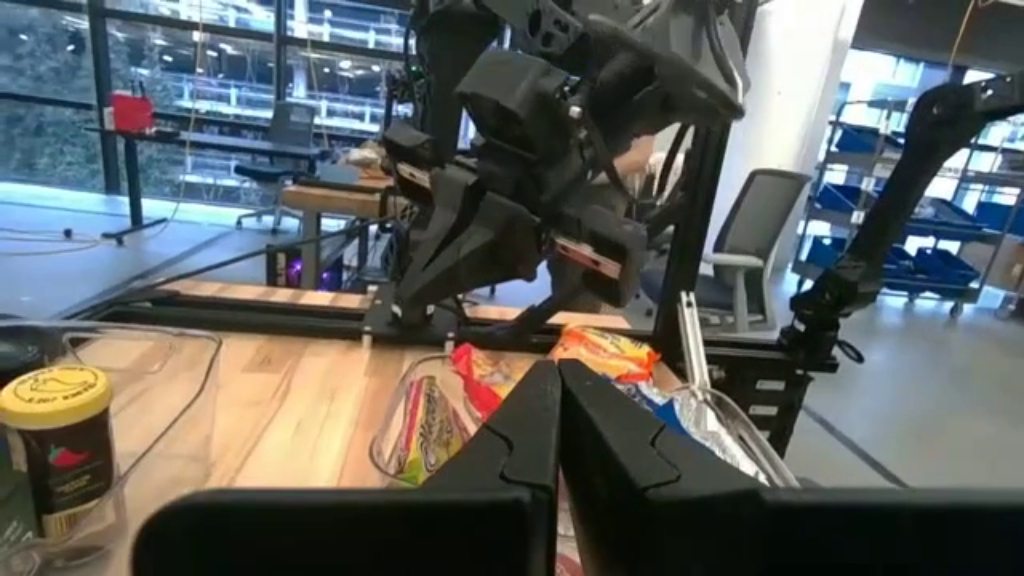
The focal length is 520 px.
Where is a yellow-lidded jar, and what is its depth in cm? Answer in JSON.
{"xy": [55, 400], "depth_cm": 28.6}
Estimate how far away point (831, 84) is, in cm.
352.4
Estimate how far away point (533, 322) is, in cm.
71.2
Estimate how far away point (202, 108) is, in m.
3.945
